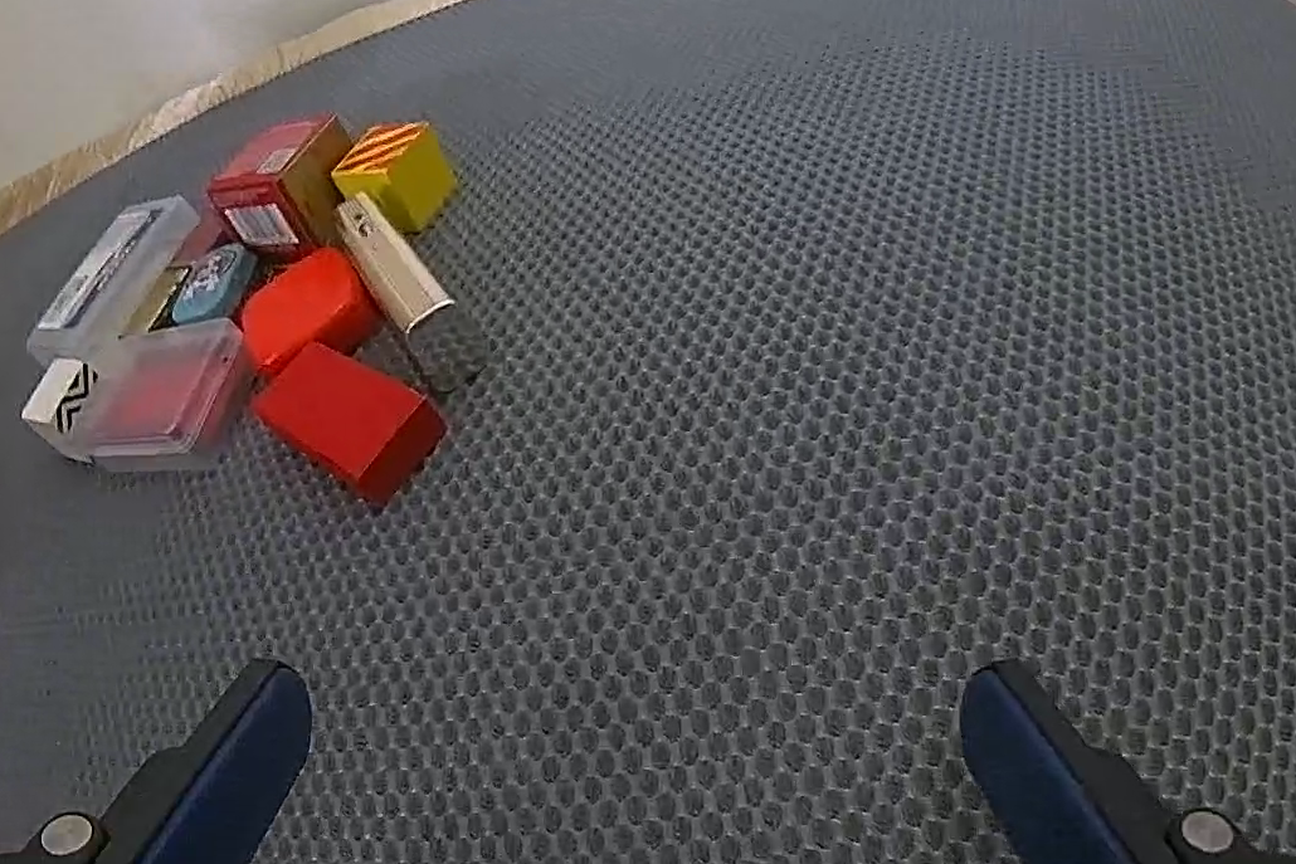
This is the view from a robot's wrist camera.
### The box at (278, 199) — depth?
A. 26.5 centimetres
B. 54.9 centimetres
A

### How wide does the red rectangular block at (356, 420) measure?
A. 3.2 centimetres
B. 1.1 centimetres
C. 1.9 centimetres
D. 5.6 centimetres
A

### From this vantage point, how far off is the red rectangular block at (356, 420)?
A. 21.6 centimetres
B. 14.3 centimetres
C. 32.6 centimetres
A

